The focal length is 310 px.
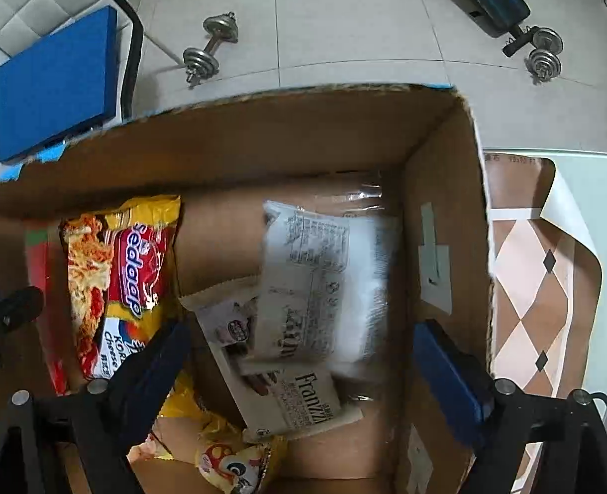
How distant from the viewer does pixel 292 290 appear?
0.160 m

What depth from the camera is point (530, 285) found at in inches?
7.35

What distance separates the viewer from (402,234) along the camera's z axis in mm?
178

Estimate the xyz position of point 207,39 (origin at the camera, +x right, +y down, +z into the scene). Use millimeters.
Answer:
(-380, -821, 974)

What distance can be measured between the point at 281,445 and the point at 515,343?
0.615ft

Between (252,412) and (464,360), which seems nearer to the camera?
(464,360)

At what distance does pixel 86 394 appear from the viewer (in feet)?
0.200

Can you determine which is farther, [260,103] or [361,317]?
[361,317]

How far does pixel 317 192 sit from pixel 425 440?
6.59 inches

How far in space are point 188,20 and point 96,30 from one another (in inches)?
28.10

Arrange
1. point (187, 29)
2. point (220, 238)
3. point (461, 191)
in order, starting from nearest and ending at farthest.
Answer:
1. point (461, 191)
2. point (220, 238)
3. point (187, 29)

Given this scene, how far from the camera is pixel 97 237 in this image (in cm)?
18.3

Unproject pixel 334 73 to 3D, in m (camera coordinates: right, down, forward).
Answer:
(0.105, -0.582, 0.918)

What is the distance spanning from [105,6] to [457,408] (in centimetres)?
87.2

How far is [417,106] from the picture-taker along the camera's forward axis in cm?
9.5

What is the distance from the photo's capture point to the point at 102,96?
50.1 centimetres

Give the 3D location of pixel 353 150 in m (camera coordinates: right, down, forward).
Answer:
(0.025, -0.048, 0.146)

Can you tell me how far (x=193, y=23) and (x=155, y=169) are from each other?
1.282m

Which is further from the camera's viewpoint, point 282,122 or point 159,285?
point 159,285

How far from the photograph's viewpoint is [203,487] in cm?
18.5

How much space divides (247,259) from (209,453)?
14.1 centimetres

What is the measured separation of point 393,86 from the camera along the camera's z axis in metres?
0.085

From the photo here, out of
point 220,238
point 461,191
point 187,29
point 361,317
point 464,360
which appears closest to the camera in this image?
point 464,360
